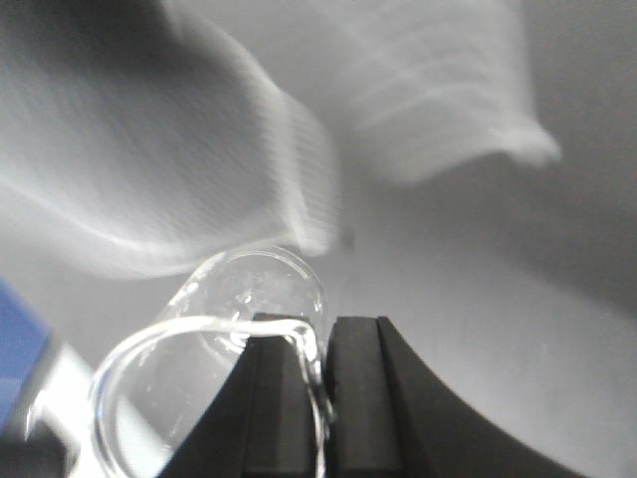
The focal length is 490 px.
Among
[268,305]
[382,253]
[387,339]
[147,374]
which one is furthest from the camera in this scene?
[382,253]

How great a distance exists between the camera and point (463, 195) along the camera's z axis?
303mm

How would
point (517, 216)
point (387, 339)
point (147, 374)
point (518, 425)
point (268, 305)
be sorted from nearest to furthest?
point (387, 339) < point (147, 374) < point (268, 305) < point (518, 425) < point (517, 216)

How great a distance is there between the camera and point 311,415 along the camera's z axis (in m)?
0.08

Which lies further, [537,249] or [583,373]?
[537,249]

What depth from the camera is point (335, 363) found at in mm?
93

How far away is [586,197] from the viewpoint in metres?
0.27

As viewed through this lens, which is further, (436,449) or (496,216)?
(496,216)

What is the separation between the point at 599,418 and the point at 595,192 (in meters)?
0.12

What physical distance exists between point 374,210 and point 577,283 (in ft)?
0.41

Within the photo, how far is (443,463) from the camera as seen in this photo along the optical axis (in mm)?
62

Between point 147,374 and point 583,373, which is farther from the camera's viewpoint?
point 583,373

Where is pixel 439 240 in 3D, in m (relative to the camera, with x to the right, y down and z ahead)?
(0.075, 0.011, 0.303)

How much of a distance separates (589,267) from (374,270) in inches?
4.75

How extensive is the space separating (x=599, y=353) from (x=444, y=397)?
8.37 inches

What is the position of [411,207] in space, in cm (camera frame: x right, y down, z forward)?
(6.0, -0.9, 31.6)

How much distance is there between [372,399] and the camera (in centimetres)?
8.4

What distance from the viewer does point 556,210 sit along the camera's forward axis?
27.7 cm

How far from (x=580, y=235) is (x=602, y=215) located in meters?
0.01

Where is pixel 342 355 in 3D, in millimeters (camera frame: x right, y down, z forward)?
(5, 26, 96)

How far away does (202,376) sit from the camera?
0.18 m

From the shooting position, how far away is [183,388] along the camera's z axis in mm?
178

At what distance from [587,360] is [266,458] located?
0.771ft
